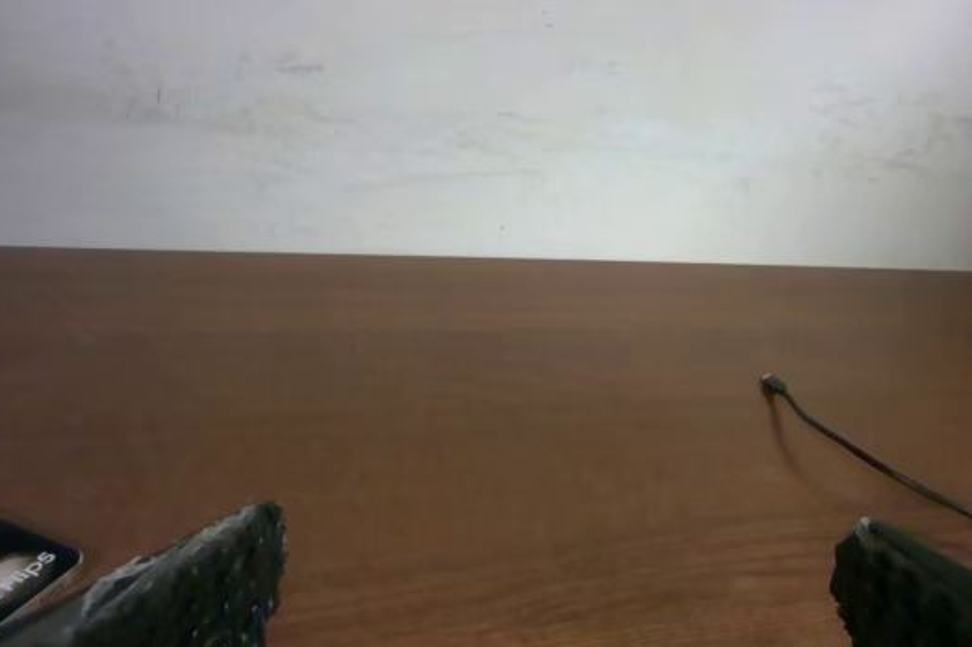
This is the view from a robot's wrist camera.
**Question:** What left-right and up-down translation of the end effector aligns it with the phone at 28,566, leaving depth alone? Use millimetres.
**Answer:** left: 234 millimetres and down: 131 millimetres

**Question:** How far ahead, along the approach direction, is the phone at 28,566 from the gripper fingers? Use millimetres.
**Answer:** ~116 millimetres

